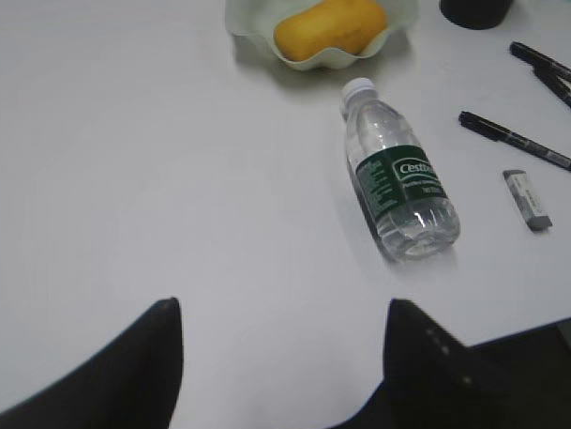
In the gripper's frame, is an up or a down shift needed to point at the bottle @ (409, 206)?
down
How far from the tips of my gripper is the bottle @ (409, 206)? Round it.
10 inches
